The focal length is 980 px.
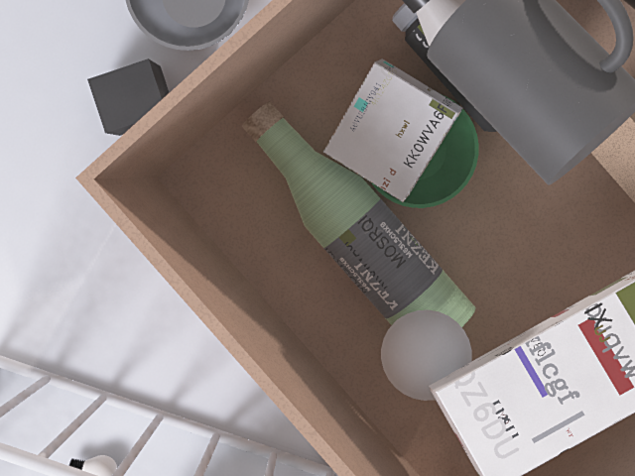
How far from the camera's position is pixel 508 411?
63.1 centimetres

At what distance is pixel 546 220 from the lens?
813 mm

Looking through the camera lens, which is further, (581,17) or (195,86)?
(581,17)

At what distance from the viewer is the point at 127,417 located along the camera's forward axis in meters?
0.833

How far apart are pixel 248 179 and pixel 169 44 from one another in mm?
128

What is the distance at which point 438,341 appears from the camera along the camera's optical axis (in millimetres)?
702

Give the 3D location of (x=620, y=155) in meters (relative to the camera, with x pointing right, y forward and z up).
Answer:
(0.227, 0.744, 0.062)

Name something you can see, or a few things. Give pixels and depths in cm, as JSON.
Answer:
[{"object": "block", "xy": [127, 94], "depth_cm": 76.1}, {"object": "bulb", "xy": [95, 465], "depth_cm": 81.2}]

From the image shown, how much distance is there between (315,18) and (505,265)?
0.851 ft

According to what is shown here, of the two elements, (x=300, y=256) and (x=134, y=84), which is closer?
(x=134, y=84)

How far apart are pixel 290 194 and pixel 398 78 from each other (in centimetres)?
14.5

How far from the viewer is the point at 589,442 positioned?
2.532 ft

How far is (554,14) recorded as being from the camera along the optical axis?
0.607 meters

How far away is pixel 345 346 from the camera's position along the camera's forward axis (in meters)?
0.823

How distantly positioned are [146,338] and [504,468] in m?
0.337

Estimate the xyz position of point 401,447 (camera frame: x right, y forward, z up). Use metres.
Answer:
(0.070, 0.827, -0.176)

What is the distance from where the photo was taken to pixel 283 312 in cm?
82.2

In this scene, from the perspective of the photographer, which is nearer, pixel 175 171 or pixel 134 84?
pixel 134 84
